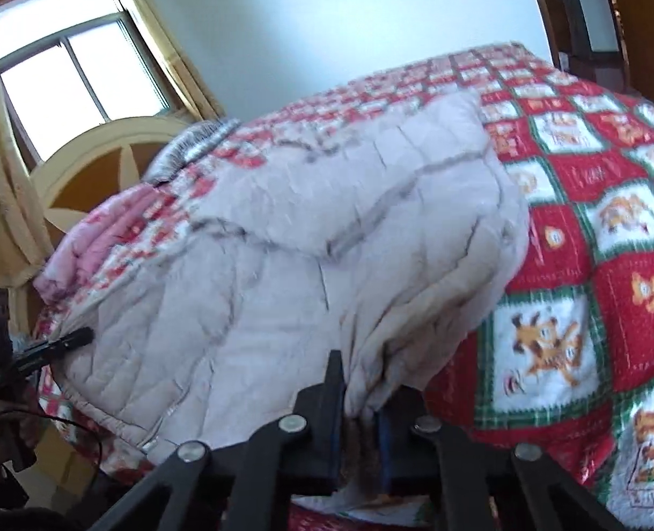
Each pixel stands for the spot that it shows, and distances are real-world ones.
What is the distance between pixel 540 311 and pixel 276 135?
1.002 metres

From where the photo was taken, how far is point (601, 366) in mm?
126

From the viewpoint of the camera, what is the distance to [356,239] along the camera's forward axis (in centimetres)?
21.3

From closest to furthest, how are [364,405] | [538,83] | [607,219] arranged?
[364,405] < [607,219] < [538,83]

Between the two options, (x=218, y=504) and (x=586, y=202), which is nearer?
(x=218, y=504)

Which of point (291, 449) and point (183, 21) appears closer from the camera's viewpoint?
point (291, 449)

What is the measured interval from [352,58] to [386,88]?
4.979ft

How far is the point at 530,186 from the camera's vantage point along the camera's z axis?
268mm

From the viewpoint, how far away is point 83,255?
906mm

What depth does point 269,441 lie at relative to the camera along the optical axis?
0.230ft

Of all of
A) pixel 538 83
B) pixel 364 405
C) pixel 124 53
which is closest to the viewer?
pixel 364 405

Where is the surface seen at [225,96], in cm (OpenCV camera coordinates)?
(-92.5, -149.8, 255.3)

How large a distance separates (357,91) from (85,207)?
142.1 centimetres

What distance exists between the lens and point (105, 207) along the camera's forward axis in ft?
3.380

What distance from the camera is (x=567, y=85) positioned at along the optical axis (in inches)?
17.07

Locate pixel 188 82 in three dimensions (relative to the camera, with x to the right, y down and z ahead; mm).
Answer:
(-988, -1276, 1892)

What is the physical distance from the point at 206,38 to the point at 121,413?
3000mm

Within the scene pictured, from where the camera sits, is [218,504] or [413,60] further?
[413,60]

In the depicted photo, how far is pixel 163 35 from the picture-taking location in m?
1.659

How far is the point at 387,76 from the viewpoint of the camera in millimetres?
1161

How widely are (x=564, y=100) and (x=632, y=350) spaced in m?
0.486

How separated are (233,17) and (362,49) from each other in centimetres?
111.3

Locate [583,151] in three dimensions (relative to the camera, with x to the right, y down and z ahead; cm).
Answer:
(28.5, -13.4, 26.9)
